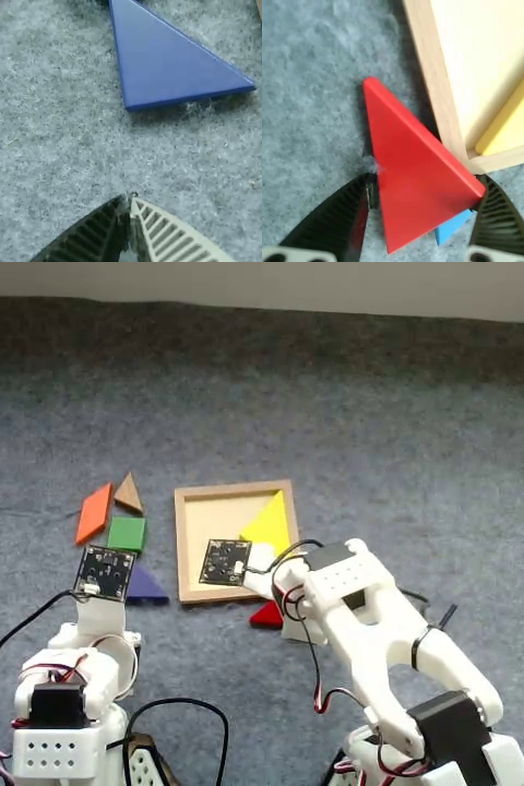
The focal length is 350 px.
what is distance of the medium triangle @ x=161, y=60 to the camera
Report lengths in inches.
~5.0in.
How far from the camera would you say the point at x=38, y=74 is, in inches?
~5.7in.
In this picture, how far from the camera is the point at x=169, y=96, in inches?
~5.0in.
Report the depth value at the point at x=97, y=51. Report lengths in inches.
~5.6in.
